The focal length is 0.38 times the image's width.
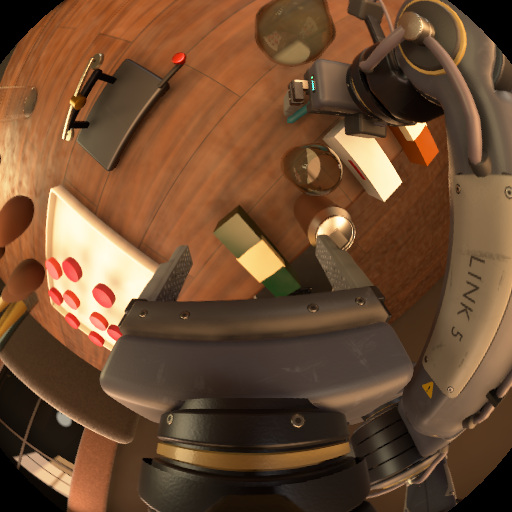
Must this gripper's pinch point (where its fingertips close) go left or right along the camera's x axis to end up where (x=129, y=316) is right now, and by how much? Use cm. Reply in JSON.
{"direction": "left", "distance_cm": 5.3}

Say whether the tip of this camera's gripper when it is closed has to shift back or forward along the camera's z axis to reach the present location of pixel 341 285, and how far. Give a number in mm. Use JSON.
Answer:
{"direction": "back", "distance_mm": 55}

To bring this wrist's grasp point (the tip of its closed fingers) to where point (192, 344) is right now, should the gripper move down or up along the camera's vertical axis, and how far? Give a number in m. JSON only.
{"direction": "down", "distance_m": 0.035}

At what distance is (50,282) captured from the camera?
1.192 ft

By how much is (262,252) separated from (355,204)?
999 millimetres

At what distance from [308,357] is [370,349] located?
0.02m

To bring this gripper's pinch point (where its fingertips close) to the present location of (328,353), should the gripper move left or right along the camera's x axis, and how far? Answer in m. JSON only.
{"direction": "right", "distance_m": 0.025}

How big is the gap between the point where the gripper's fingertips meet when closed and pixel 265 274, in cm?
15.8

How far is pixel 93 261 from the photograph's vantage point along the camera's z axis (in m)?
0.35

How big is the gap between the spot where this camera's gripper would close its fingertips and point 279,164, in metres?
0.18

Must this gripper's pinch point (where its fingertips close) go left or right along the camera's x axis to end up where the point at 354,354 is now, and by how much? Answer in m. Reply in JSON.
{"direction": "right", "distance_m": 0.033}

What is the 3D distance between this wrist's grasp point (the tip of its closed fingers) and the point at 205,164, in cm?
19.0

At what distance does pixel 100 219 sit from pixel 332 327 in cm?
43.5

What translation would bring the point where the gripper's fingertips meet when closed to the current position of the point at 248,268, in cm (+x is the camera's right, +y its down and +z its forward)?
(-0.9, 2.6, 14.6)

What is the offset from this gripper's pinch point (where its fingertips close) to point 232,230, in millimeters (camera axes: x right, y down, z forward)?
(-31, -31, 113)

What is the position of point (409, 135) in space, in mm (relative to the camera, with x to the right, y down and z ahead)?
(245, -192, 195)

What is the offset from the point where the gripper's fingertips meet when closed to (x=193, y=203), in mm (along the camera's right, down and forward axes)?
(-101, -82, 138)

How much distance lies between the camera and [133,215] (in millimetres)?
307

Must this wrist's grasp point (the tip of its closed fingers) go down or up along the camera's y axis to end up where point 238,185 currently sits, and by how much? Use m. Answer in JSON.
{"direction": "up", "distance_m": 0.106}

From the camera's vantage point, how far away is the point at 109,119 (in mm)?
192
